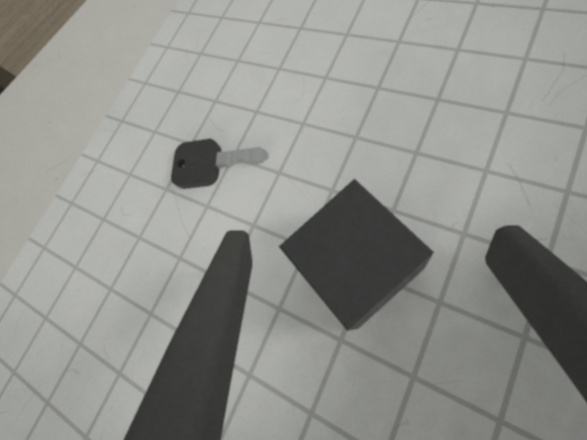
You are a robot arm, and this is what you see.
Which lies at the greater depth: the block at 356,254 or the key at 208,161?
the key

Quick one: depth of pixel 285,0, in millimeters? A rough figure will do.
about 152 mm

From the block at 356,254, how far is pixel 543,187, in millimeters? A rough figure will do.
about 66 mm

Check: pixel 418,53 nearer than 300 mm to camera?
yes

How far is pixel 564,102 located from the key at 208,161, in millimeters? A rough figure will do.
about 128 mm

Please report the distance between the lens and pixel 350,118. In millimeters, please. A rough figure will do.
about 122 mm

